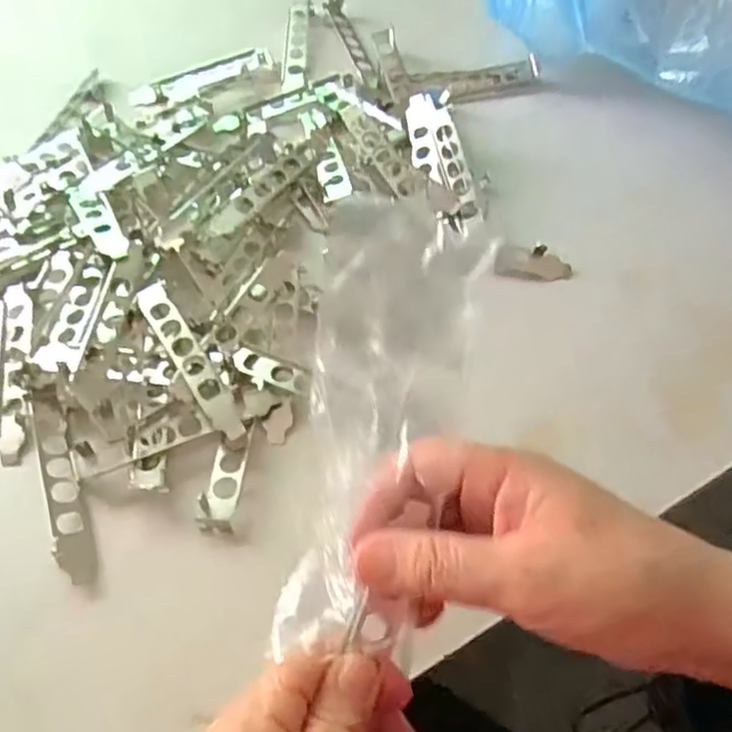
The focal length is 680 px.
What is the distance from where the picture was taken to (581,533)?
241mm

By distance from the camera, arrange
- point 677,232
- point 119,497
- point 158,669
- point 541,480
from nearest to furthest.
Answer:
point 541,480 < point 158,669 < point 119,497 < point 677,232

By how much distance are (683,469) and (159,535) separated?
0.969 feet

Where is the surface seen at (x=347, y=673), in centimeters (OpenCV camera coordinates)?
(-0.7, 12.2, 26.9)

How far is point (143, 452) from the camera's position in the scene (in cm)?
38.4

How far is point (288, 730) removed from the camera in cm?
24.7

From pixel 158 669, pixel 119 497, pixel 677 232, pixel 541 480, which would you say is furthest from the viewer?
pixel 677 232

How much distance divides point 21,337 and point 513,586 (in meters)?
0.342

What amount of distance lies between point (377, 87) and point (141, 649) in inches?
17.31

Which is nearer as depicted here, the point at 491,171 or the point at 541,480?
the point at 541,480

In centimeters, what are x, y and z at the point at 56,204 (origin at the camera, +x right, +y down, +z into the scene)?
(-21.9, -11.4, 48.1)

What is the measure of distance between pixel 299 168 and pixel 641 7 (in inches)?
12.04

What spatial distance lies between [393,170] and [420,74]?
0.470 ft

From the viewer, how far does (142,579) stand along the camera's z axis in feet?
1.194

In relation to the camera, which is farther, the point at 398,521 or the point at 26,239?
the point at 26,239

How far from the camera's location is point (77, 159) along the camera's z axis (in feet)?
1.612

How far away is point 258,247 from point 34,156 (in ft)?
0.635

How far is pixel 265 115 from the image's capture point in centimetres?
53.5

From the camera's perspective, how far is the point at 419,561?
250mm

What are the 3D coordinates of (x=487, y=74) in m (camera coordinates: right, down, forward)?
(0.098, -0.235, 0.548)

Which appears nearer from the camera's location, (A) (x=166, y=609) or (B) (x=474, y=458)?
(B) (x=474, y=458)

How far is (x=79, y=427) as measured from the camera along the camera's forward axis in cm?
40.1

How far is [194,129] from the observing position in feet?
1.727
